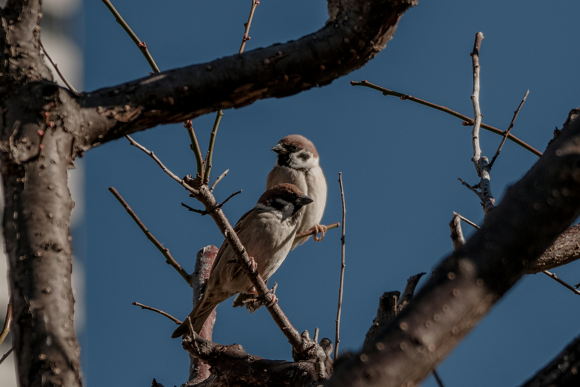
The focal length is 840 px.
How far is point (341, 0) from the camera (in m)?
0.373
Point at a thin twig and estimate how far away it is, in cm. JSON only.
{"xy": [448, 111], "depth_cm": 46.8}
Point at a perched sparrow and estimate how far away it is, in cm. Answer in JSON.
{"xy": [258, 244], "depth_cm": 58.2}
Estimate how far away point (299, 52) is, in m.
0.366
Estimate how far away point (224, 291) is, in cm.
56.3
